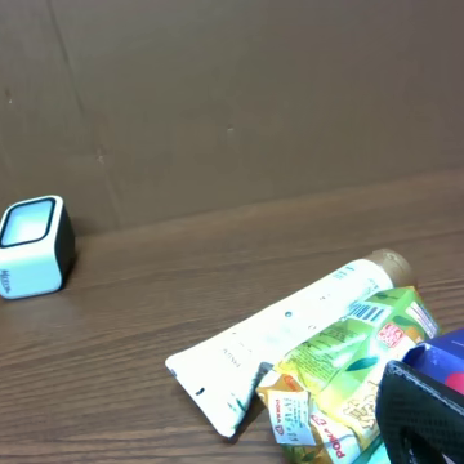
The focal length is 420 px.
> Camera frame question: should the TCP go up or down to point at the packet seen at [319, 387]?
down
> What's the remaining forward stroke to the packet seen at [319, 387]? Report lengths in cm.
12.3
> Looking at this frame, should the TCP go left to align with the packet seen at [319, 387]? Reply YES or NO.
NO.
